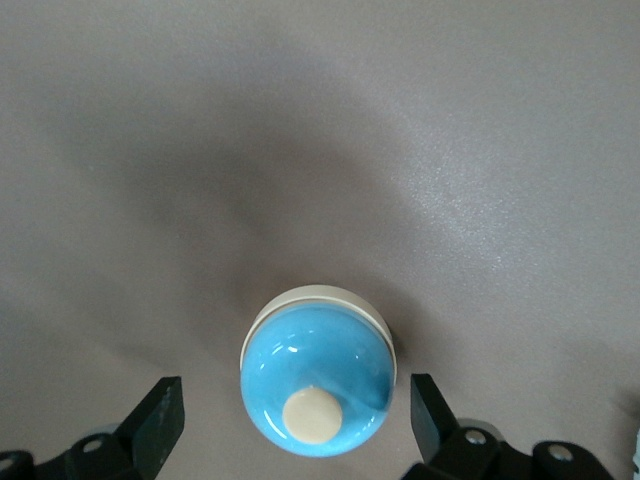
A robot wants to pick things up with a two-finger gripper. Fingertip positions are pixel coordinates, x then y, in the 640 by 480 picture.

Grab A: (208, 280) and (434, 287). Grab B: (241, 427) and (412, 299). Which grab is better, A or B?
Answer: B

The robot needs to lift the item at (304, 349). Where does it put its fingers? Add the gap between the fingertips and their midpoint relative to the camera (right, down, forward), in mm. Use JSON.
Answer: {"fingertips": [[214, 343], [422, 374]], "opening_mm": 82, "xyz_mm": [-2, 46, 151]}

